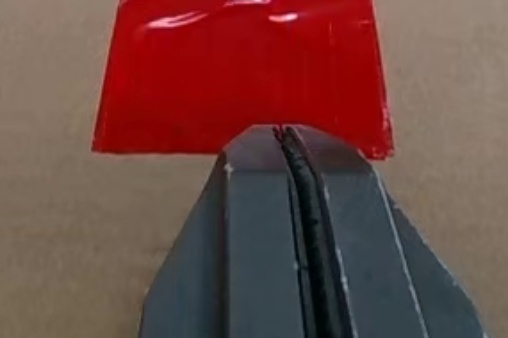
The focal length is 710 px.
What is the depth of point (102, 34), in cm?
12.5
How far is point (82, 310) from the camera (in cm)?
8.9
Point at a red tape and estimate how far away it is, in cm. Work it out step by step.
Position in the image: (216, 56)
Edge pixels: (107, 61), (380, 67)
Apparent span = sqrt((380 - 107)^2 + (67 - 61)^2) = 273 px
True span: about 4.6 cm
Distance from the camera = focal length * true span / apparent span = 710 * 4.6 / 273 = 12.0 cm
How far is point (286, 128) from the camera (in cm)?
10.6
